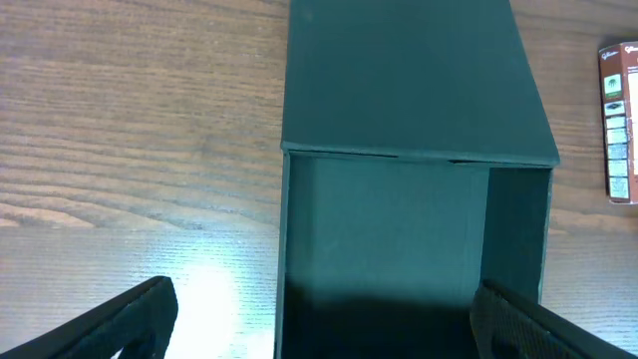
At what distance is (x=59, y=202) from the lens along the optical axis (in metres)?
0.28

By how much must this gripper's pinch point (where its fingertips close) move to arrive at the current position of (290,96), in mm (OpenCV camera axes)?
(-21, -93, 133)

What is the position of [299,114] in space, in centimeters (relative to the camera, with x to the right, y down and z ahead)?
(-1.5, -4.5, 22.3)

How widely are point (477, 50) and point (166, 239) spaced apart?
0.31 metres

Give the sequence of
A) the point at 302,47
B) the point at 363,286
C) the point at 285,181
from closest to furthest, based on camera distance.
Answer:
the point at 285,181
the point at 302,47
the point at 363,286

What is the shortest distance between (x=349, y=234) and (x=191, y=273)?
148mm

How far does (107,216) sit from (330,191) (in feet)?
0.66

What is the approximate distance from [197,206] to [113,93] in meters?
0.12

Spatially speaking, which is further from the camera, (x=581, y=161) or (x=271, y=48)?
(x=581, y=161)

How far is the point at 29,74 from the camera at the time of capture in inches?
10.71

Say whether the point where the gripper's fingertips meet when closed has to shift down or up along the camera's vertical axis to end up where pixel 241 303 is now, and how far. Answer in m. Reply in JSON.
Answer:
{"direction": "down", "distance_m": 0.081}

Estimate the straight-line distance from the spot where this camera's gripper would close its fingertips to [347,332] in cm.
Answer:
24.4

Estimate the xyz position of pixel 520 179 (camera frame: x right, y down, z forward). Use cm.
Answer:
(16.5, -0.1, 26.7)

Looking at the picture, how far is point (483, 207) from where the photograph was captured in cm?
31.5

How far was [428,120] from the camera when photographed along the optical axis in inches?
9.10

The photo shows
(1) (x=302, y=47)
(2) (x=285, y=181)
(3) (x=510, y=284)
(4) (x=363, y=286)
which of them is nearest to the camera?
(2) (x=285, y=181)

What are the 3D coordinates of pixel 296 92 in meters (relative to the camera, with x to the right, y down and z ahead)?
(-0.018, -0.062, 0.230)

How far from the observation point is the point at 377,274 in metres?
0.31

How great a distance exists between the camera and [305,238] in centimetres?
30.1

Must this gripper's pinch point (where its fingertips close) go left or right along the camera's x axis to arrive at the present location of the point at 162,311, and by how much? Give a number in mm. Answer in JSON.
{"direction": "left", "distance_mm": 43}

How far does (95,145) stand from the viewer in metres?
0.28

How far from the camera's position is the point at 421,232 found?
0.31 meters

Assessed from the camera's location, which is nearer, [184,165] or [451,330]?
[184,165]

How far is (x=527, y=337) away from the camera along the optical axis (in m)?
0.07

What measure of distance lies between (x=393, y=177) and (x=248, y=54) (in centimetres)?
17.2

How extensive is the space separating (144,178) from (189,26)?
13.9 centimetres
